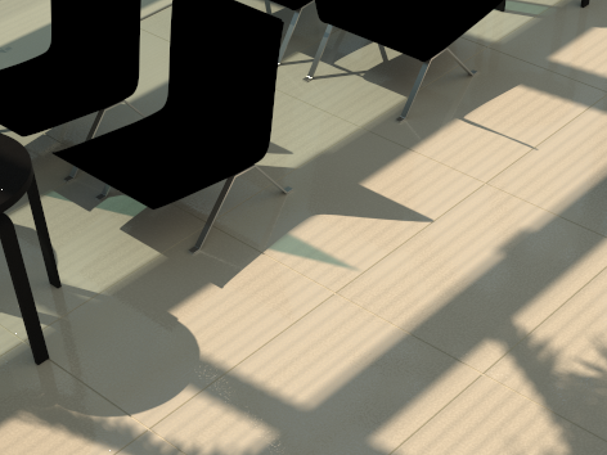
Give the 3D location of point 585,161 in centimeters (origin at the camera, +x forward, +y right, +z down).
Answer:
(591, 144, -32)

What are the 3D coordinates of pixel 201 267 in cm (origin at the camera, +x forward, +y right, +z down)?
(530, -48, 19)

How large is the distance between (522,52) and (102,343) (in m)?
3.27

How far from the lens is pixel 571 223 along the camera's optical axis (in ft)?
18.0

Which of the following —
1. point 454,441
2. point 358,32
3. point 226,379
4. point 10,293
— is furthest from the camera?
point 358,32

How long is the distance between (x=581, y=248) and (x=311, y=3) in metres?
2.86

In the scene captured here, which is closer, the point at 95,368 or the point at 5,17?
the point at 95,368

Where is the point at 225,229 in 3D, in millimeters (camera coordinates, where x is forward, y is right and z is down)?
(5538, -376, 16)

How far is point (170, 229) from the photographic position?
5553 millimetres

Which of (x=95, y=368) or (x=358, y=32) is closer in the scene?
(x=95, y=368)

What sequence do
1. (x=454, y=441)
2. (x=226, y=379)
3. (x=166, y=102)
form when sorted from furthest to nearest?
1. (x=166, y=102)
2. (x=226, y=379)
3. (x=454, y=441)

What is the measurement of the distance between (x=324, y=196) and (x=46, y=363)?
5.55 ft

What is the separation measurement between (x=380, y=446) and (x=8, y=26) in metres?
3.56

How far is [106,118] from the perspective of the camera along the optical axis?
21.0 feet

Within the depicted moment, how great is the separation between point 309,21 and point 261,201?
1.90 m

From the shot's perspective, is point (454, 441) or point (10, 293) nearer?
point (454, 441)

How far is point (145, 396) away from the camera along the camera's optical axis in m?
4.61

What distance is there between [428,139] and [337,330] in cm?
160

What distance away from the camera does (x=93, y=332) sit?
495 centimetres

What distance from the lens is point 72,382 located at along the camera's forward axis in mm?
4693

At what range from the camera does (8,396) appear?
4.63 meters

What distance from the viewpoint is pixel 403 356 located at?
15.6 feet

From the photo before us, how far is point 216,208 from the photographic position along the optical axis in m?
5.41
